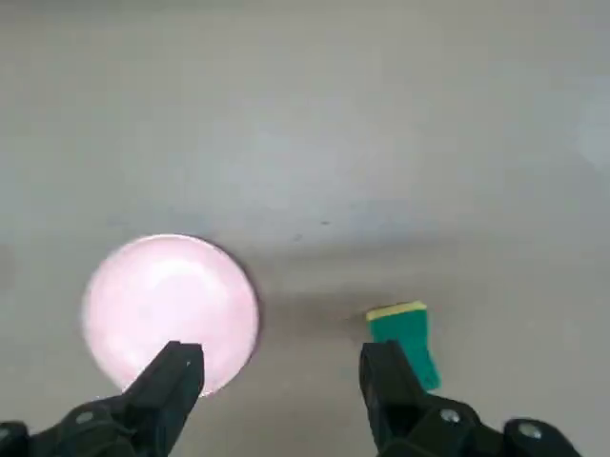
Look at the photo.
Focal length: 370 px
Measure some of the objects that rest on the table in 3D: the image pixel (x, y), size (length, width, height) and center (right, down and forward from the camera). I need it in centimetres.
- pink plate: [153, 290], [20.1, 18.0, 1.9], [-15.9, 10.0, 44.1] cm

